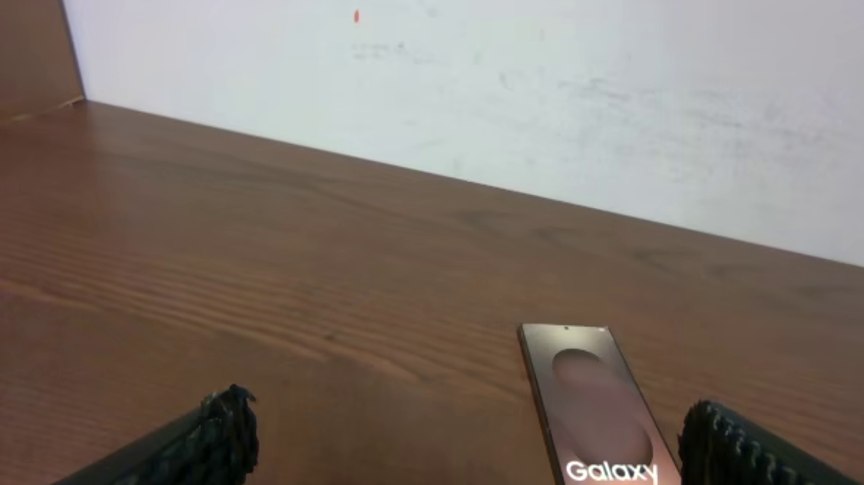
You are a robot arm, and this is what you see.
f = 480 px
- How should the jaws travel relative to themselves to get to the phone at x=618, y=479?
- 8.5 cm right; 16.0 cm down; 11.7 cm forward
